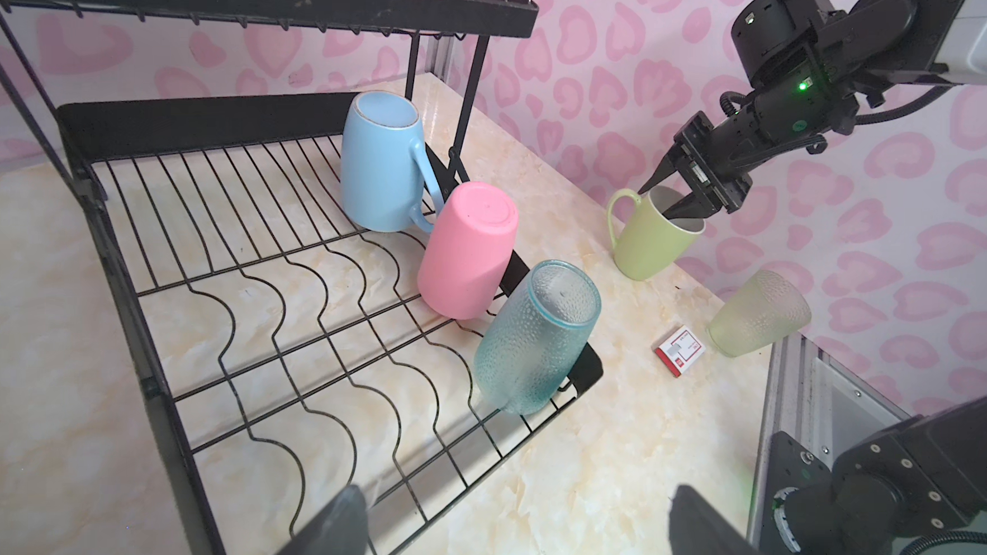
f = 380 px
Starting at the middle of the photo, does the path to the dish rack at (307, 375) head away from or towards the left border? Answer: towards
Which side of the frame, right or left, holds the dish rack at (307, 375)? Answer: left
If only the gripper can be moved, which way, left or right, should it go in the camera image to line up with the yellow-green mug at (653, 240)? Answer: right
